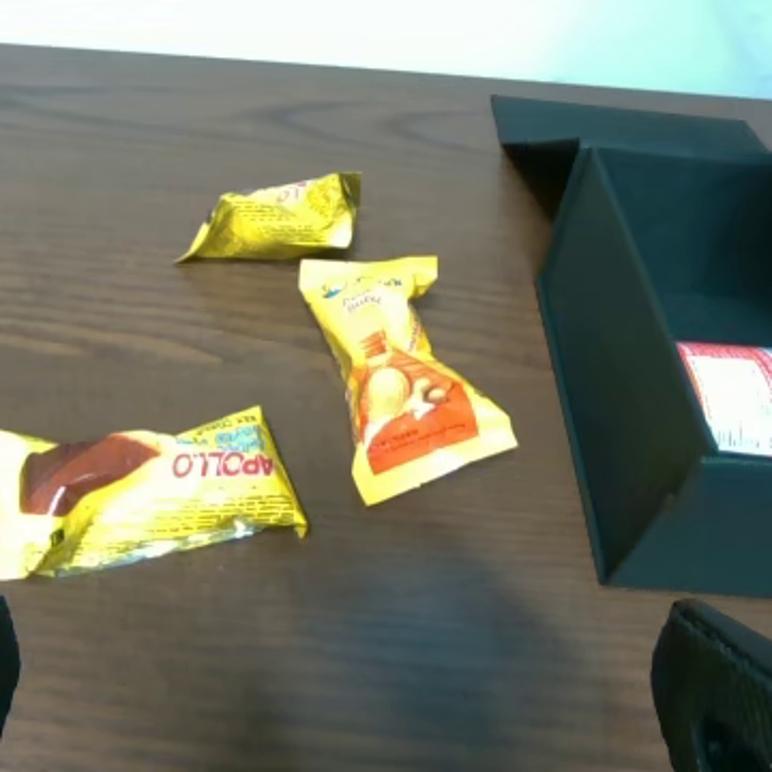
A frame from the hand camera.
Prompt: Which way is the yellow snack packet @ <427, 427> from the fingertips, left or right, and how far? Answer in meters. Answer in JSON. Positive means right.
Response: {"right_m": 0.039}

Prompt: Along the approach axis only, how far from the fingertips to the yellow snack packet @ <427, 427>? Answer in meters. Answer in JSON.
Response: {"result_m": 0.169}

